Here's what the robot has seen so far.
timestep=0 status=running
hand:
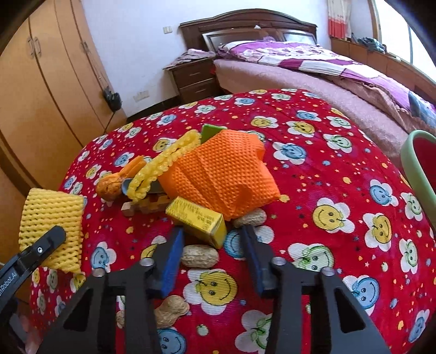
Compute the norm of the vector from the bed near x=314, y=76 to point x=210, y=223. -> Approx. 97.8 centimetres.
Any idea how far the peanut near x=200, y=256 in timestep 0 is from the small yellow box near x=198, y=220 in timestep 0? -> Approx. 2.5 centimetres.
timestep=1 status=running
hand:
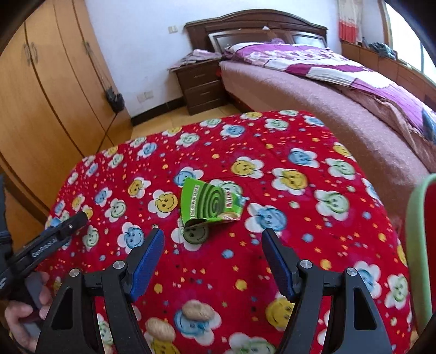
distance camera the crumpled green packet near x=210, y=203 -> Approx. 16.6 centimetres.
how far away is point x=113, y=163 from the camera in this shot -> Approx. 27.4 centimetres.
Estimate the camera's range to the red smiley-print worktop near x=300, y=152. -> Approx. 19.3 centimetres.
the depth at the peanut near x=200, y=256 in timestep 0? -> Approx. 10.7 centimetres.
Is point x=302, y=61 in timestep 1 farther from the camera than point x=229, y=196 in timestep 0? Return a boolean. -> True
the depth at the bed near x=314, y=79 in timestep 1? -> Approx. 66.9 centimetres.
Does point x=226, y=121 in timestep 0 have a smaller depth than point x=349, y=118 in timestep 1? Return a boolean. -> True
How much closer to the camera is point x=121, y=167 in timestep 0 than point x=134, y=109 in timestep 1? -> 140.3 centimetres.
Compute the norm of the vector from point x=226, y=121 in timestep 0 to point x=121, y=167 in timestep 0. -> Approx. 16.8 centimetres.
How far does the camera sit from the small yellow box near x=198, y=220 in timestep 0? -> Approx. 10.7 centimetres.
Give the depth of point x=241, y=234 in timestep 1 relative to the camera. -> Approx. 14.6 centimetres.
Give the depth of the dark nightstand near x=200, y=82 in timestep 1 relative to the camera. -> Approx. 135.3 centimetres.
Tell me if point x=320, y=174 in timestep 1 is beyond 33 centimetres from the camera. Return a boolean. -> False
